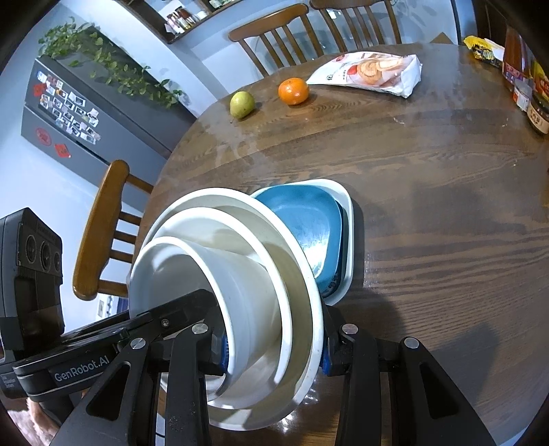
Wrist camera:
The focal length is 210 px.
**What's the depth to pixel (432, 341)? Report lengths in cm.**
Around 14.1 cm.

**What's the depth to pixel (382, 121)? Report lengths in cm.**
Around 25.6 cm.

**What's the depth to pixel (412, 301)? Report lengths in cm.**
Around 16.8 cm.

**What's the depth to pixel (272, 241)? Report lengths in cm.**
Around 10.5 cm.

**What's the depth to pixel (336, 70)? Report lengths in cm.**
Around 32.7 cm.

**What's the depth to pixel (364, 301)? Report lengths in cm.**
Around 19.2 cm.

